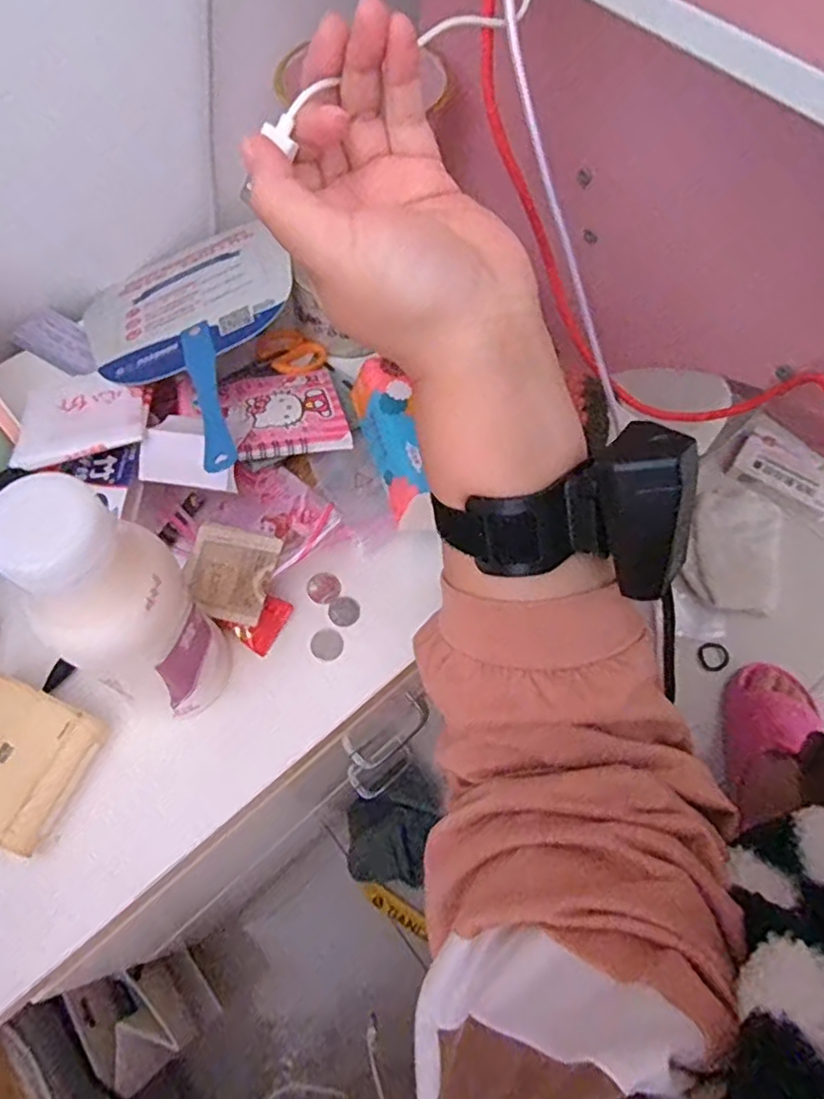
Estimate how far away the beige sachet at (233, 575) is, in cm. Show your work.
Opposite edges: (243, 529), (215, 620)
Real span ~ 5.5 cm
Span in the image = sqrt((243 - 215)**2 + (620 - 529)**2) = 95 px
Focal length ~ 650 px
Depth = focal length * real span / span in the image = 650 * 5.5 / 95 = 37.6 cm
